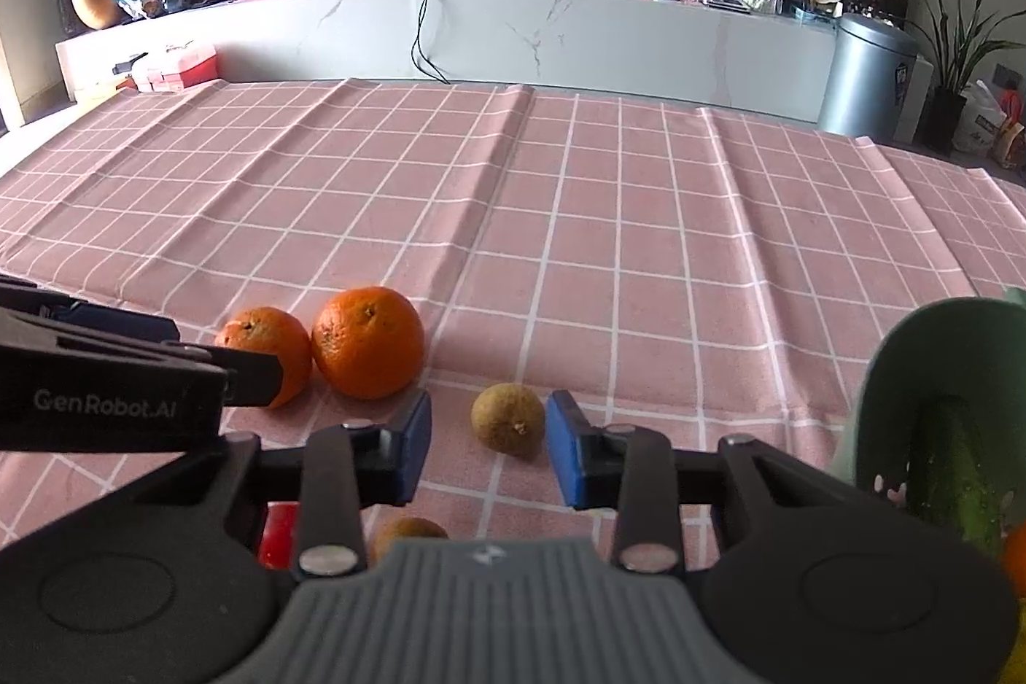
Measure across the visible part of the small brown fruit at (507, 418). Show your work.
True size ≈ 2.5 cm
Opposite edges: (501, 453), (515, 384)
Size in the image = sqrt((515 - 501)^2 + (453 - 384)^2) = 70 px
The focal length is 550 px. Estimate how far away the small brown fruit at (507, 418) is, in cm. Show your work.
Depth = focal length * true size / size in the image = 550 * 2.5 / 70 = 19.6 cm
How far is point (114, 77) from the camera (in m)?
1.694
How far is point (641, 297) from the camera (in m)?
0.267
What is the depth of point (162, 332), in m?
0.186
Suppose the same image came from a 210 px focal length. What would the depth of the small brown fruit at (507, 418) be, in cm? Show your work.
Depth = focal length * true size / size in the image = 210 * 2.5 / 70 = 7.5 cm
